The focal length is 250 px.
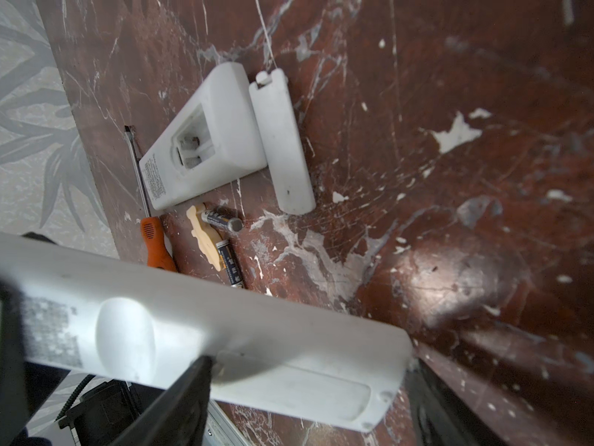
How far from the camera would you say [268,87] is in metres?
0.111

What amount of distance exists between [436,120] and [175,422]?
11.3 centimetres

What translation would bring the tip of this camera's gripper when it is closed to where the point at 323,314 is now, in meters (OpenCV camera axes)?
(0.008, -0.018, 0.003)

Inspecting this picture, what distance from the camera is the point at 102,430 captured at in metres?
0.365

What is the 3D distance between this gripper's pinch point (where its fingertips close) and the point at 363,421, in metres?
0.031

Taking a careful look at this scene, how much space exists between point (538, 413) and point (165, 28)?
0.272 m

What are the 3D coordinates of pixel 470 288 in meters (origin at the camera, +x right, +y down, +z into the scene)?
(0.059, 0.021, 0.084)

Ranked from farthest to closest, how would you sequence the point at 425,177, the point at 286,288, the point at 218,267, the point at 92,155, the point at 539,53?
1. the point at 92,155
2. the point at 218,267
3. the point at 286,288
4. the point at 425,177
5. the point at 539,53

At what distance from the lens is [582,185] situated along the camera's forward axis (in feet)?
0.196

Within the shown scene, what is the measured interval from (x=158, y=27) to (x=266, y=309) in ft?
0.680

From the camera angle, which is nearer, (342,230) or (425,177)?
(425,177)

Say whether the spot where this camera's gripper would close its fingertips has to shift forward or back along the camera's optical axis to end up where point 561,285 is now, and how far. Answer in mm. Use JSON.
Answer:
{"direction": "back", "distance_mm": 27}

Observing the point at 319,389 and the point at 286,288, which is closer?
the point at 319,389

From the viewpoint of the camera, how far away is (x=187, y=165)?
172 mm

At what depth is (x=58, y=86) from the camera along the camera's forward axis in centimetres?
56.0

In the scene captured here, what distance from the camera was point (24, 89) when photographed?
1.733 ft

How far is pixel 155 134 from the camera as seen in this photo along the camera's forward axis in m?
0.245

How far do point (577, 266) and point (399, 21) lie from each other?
83mm

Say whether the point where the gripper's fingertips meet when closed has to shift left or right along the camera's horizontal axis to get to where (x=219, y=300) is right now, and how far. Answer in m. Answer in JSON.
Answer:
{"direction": "left", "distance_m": 0.030}

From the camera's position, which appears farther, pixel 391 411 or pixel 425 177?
pixel 391 411

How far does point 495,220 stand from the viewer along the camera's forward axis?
0.243 feet

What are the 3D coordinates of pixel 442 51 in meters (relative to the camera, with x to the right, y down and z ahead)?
(0.043, -0.047, 0.073)

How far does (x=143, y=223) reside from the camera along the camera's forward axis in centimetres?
29.8

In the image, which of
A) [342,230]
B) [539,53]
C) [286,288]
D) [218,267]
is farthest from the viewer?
[218,267]

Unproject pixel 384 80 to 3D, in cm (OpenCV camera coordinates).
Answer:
(3.0, -4.6, 8.6)

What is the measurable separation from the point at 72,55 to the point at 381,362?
0.559 meters

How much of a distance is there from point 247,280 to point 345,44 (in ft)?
0.513
